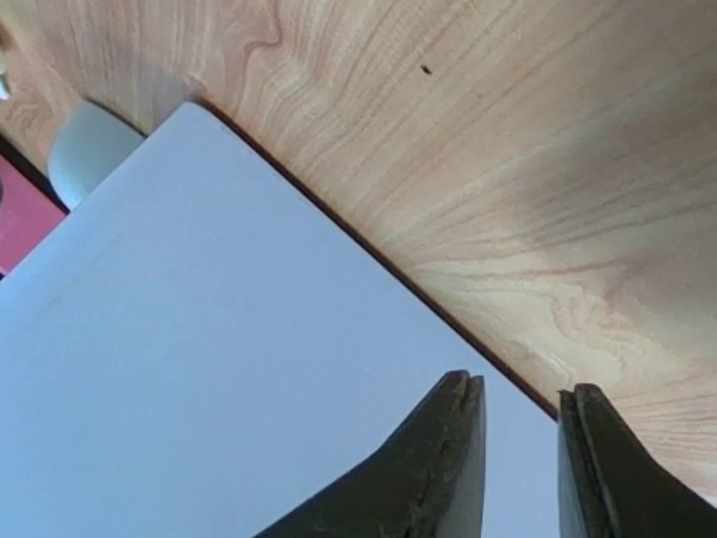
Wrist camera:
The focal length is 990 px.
Query: How far into the scene is the spot at (710, 396), counting from the camera? Answer in a sentence.
Result: The picture puts the spot at (710, 396) at a depth of 15.8 centimeters.
Query: I want to know how far the spot at (176, 410) is from the spot at (178, 60). Answer in a sentence.
Result: As the crow flies, the spot at (176, 410) to the spot at (178, 60) is 7.3 centimeters.
Query: is the spot at (117, 359) further away than 40 centimeters from cam
(yes/no)
Result: no
Query: distance from camera to the spot at (178, 60)? Answer in a sentence.
Result: The spot at (178, 60) appears at a camera distance of 21.3 centimeters.
Query: Straight-line distance, the spot at (118, 374) to the spot at (351, 514)? Answer in a sentence.
Result: The direct distance between the spot at (118, 374) and the spot at (351, 514) works out to 13.3 centimeters.
Query: I need the actual distance from the spot at (710, 396) to the spot at (399, 331), not the on-screen one. Answer in a sentence.
Result: In the real scene, the spot at (710, 396) and the spot at (399, 331) are separated by 8.7 centimeters, point to point.
